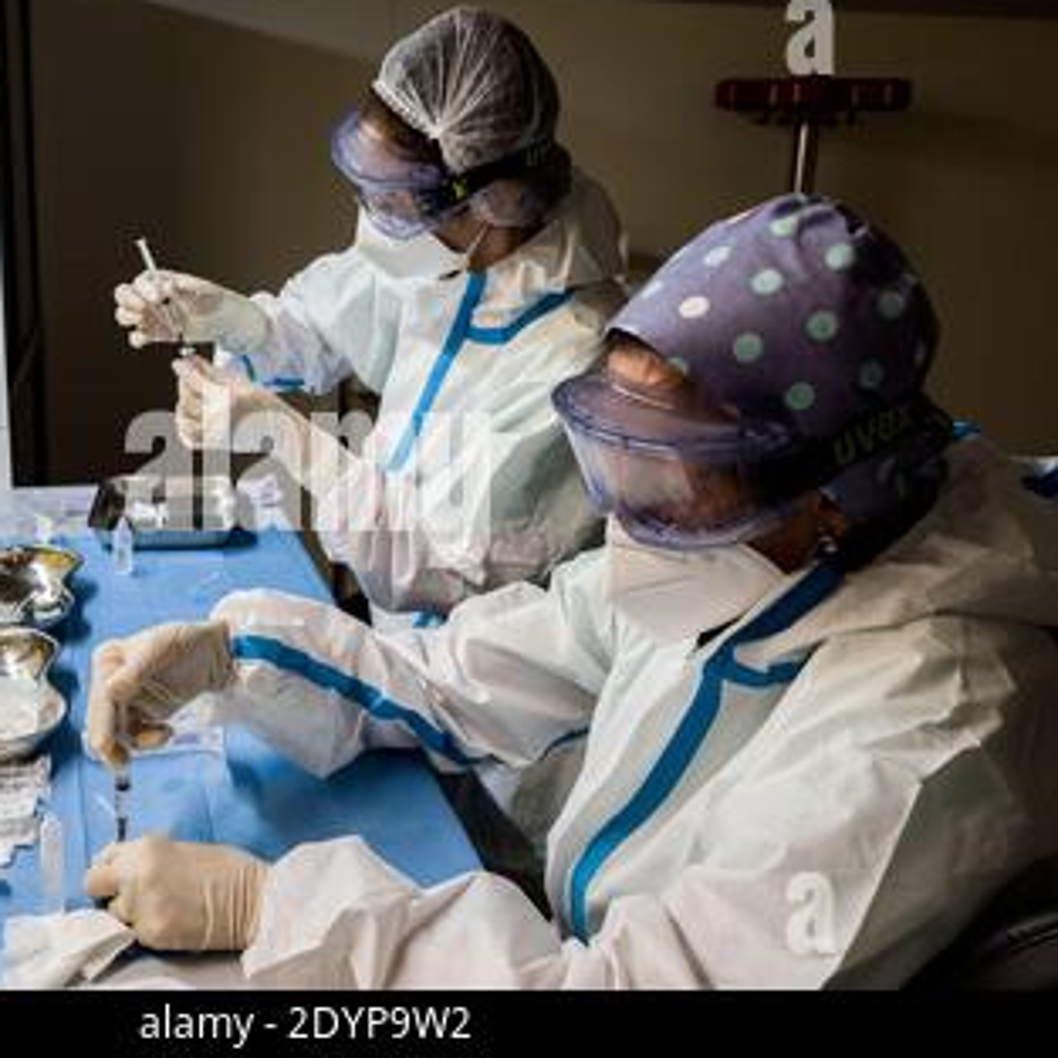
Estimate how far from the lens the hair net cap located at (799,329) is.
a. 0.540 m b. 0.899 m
b

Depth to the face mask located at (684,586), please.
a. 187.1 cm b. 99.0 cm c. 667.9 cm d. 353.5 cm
b

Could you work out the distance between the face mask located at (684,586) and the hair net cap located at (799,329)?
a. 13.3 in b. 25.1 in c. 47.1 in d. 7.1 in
d

